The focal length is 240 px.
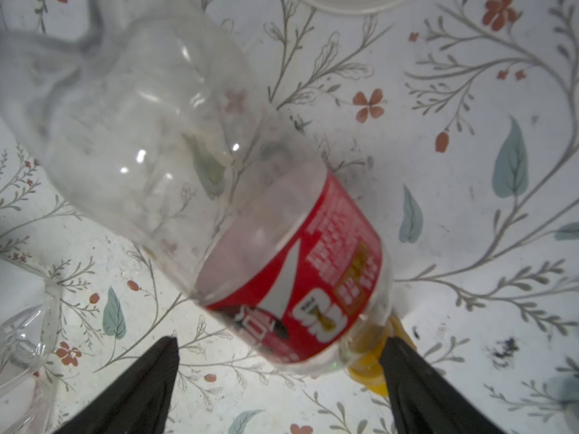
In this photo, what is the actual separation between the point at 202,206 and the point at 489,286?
0.146 metres

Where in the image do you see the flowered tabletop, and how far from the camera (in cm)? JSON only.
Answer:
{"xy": [510, 93], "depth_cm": 10.3}

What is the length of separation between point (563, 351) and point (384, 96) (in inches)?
5.51

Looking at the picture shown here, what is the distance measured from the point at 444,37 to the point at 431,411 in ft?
0.417

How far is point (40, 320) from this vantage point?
158mm

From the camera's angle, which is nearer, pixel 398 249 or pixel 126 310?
pixel 398 249

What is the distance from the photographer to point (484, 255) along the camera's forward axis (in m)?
0.117

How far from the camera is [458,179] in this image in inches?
4.41

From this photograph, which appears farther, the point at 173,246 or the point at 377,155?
the point at 173,246

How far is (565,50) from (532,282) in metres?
0.091

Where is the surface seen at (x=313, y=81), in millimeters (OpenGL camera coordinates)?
(11, 59, -112)

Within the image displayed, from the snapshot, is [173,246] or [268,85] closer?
[268,85]

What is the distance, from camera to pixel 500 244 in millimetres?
115

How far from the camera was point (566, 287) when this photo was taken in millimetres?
115

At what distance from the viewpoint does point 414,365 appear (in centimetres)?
7.8

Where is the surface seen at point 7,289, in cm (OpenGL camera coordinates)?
(-18.8, -4.5, -15.6)

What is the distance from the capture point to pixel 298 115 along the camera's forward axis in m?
0.115

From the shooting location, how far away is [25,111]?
133mm

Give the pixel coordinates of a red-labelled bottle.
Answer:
(296, 277)
